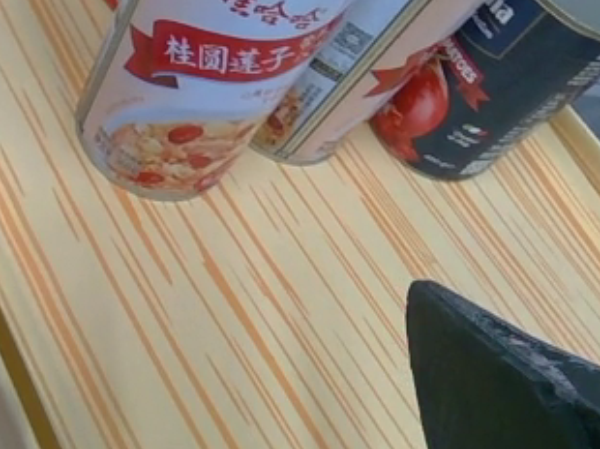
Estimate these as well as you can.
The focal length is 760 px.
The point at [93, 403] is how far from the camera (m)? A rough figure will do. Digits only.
0.22
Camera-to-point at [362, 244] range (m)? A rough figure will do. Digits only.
0.32
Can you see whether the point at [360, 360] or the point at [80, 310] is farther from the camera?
point at [360, 360]
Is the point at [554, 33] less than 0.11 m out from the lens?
no
